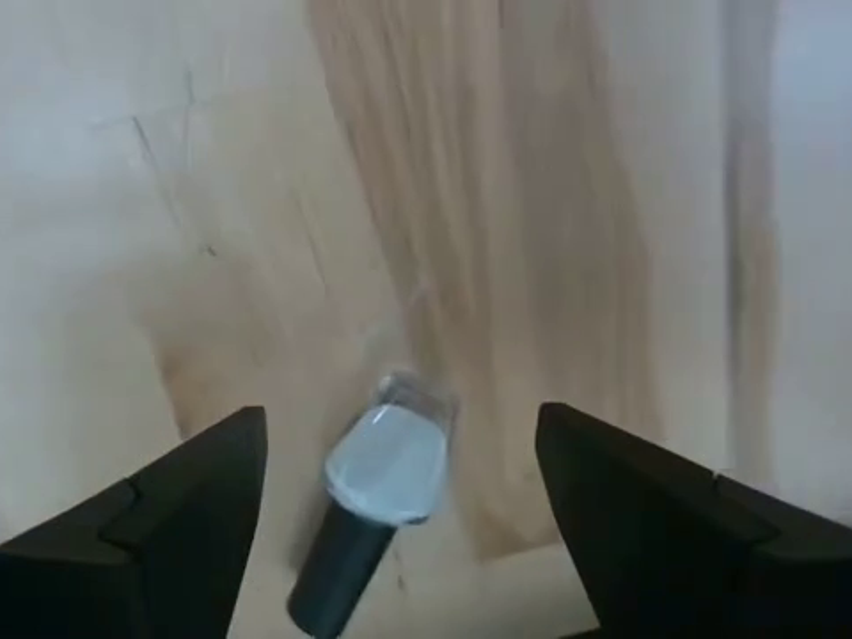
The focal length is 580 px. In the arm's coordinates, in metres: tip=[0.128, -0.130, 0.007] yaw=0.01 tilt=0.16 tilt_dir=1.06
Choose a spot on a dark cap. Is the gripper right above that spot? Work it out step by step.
Dark cap: pixel (343, 572)
Going straight down, the gripper lands at: (392, 386)
Error right in the image: about -0.011 m
Error up in the image: about -0.044 m
Image right, in the arm's axes = (cos(yaw), sin(yaw)) = (cos(0.01), sin(0.01)) = (1.000, 0.010)
Image up, in the arm's axes = (-sin(yaw), cos(yaw)) = (-0.010, 1.000)
Move = error right * image right + error up * image up = -0.011 * (1.000, 0.010) + (-0.044) * (-0.010, 1.000) = (-0.011, -0.044) m
Target = tip + move = (0.128, -0.130) + (-0.011, -0.044) = (0.117, -0.174) m
Length of the move = sqrt((-0.011)^2 + (-0.044)^2) = 0.045 m
Lined up (within 0.02 m)? 0.045 >= 0.02, so no
